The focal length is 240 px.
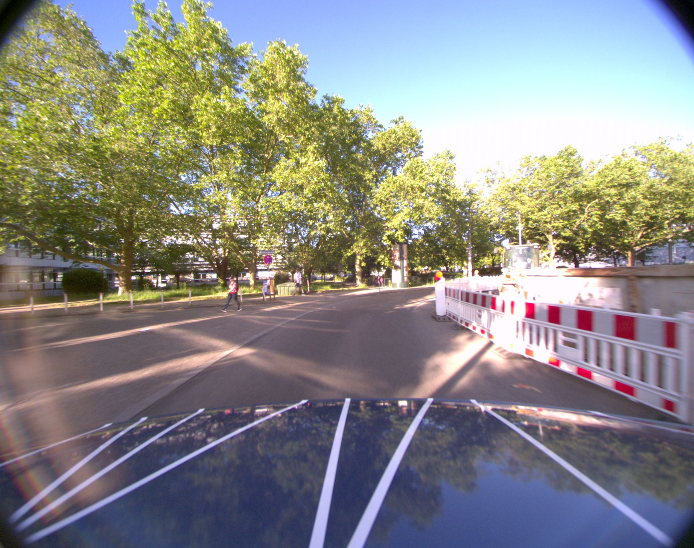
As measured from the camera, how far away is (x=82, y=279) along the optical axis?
28693 mm

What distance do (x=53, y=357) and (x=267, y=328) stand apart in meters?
4.63

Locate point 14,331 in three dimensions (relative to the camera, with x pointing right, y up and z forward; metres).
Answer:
(-11.78, -1.95, 8.60)

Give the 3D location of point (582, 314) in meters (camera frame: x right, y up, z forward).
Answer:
(3.78, -0.60, 3.94)

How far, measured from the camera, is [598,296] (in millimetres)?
3633

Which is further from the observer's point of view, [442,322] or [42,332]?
[42,332]

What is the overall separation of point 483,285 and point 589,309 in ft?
45.9

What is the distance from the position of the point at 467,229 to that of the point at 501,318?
2056 cm

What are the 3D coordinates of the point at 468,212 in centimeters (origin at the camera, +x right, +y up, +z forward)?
(1066, 566, 2154)

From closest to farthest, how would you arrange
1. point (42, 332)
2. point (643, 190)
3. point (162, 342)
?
point (162, 342)
point (42, 332)
point (643, 190)

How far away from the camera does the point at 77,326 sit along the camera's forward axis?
366 inches

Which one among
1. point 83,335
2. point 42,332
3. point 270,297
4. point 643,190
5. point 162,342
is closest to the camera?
point 162,342

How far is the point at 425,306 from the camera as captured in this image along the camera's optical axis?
1147 centimetres

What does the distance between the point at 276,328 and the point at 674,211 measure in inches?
1689

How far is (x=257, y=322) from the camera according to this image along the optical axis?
8.70 m

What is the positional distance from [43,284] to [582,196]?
196ft

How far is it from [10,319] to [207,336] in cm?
1214

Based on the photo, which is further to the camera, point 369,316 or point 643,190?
point 643,190

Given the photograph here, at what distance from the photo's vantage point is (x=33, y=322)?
10723 mm

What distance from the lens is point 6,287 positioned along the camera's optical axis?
25.3m

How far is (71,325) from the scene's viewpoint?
31.3ft

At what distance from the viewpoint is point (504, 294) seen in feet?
30.7

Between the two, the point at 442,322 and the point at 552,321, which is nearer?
the point at 552,321
